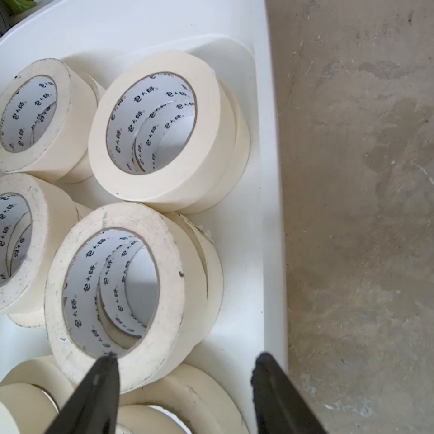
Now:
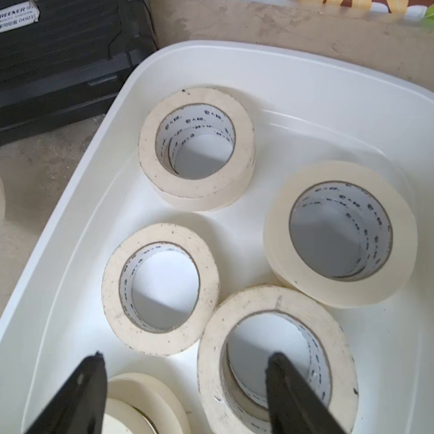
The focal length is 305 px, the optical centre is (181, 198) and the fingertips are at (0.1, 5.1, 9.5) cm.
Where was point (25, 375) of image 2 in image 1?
out of view
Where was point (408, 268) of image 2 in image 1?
[215, 122]
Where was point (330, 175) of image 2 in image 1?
[136, 76]
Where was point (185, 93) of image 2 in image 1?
[17, 78]
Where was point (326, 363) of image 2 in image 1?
[153, 259]
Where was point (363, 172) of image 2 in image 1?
[165, 56]
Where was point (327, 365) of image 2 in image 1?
[154, 261]
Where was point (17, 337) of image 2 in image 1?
out of view
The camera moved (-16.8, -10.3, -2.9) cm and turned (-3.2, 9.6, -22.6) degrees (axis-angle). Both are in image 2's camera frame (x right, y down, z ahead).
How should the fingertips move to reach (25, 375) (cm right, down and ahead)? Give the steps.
Match in image 1: out of view, so can't triangulate
Estimated depth ~ 28.2 cm
Right of the camera ~ -14.4 cm
Down from the camera ~ 15.3 cm
Offset = (right, down, depth) - fingertips = (-14.4, 15.3, 28.2) - (0.1, 5.1, 9.5) = (-14.5, 10.2, 18.7) cm
Is that point where the fingertips would close? no
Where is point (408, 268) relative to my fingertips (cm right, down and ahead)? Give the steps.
Match in image 1: (215, 122)
Lens distortion: small
Without the rotation = (215, 122) rotated by (3.2, -9.6, 22.6) degrees = (195, 114)
Shift in x = 195 - 408 = -213 px
Pixels from centre = 195 - 181 = 14 px
Depth = (focal length * move right - pixels from centre * move ahead) / shift = (305 * (-16.8) - 14 * (-2.9)) / (-213) = (-5124 - (-40.6)) / (-213) = -5083.4 / (-213) = 23.9 cm
Right of the camera ~ 17.9 cm
Down from the camera ~ 5.1 cm
Offset = (right, down, depth) - fingertips = (17.9, 5.1, 23.9) - (0.1, 5.1, 9.5) = (17.8, 0.0, 14.4) cm
Is that point where the fingertips would close? no
